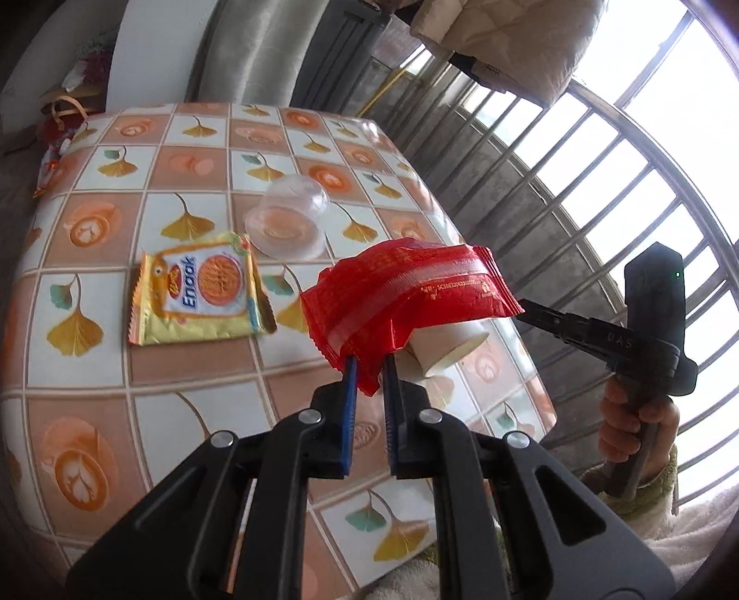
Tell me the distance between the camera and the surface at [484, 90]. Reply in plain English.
1011 mm.
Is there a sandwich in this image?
Nope
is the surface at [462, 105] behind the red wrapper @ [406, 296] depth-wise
Yep
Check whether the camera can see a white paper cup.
Yep
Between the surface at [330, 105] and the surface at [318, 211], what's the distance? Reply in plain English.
Around 826 mm, point to point.
